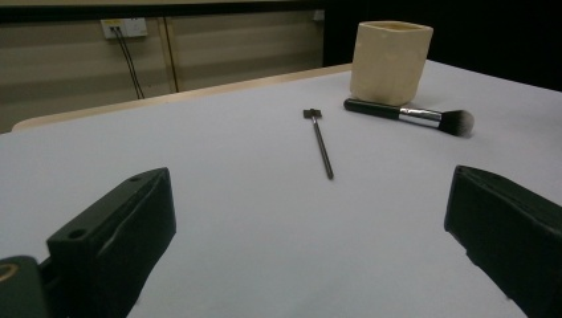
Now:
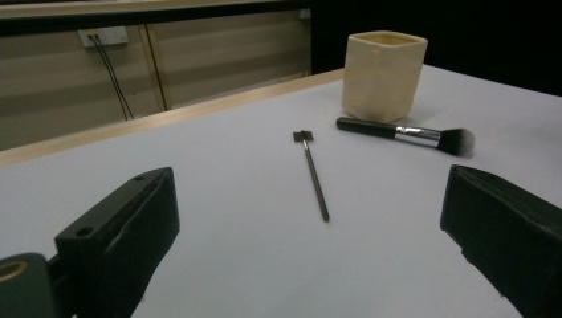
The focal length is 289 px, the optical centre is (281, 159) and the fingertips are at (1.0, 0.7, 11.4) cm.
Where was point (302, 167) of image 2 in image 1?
[311, 140]
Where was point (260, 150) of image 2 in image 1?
[271, 124]
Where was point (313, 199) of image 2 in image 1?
[320, 165]
